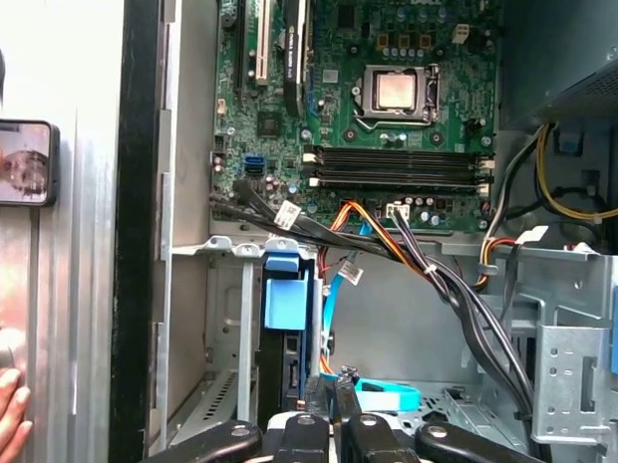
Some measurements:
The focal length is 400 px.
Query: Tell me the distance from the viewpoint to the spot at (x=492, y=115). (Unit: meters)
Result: 0.345
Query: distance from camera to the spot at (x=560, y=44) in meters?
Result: 0.265
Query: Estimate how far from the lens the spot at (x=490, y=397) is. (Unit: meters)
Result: 0.331
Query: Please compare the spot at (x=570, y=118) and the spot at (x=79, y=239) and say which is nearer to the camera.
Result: spot at (x=570, y=118)
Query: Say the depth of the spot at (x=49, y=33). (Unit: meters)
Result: 0.370
